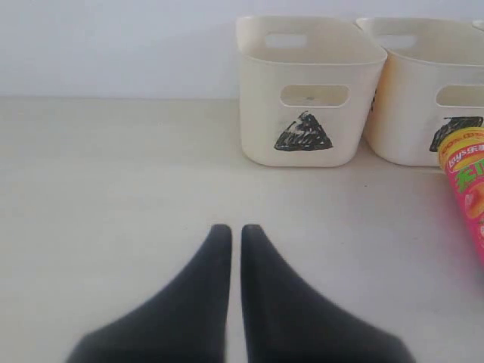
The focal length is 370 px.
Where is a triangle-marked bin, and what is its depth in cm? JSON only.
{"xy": [311, 68], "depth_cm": 39.0}
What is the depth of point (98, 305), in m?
0.302
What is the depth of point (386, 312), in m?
0.302
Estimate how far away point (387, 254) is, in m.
0.355
